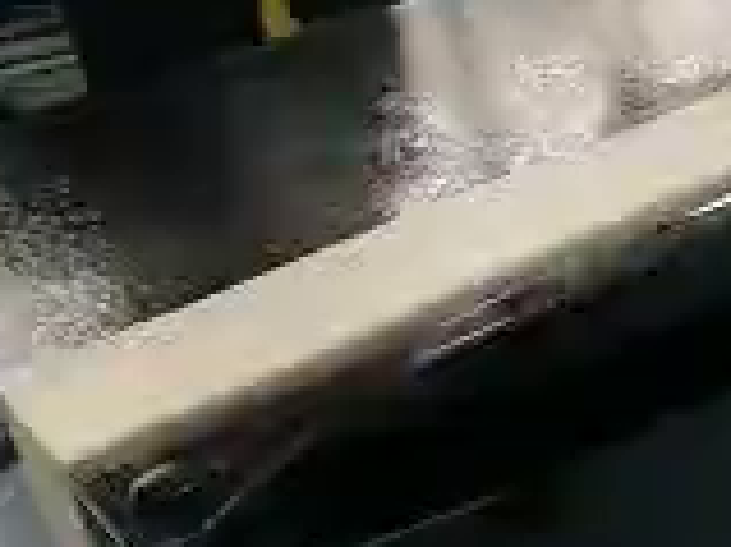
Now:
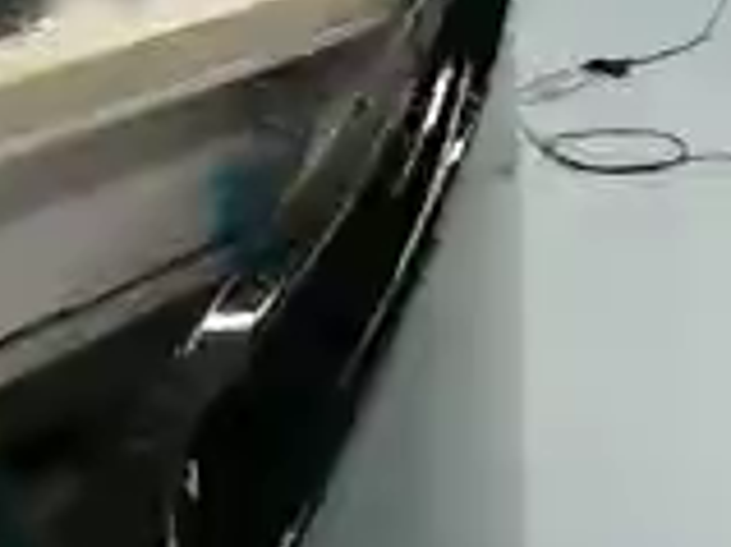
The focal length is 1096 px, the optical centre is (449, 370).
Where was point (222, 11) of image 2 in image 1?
out of view
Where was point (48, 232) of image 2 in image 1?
out of view
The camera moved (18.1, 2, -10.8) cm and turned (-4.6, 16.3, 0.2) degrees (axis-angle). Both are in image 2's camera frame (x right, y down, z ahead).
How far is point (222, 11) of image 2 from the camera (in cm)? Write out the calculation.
Match in image 1: out of view, so can't triangulate
Depth ≈ 45.2 cm
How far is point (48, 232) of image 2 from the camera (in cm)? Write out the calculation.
Match in image 1: out of view, so can't triangulate
Depth ≈ 50.2 cm
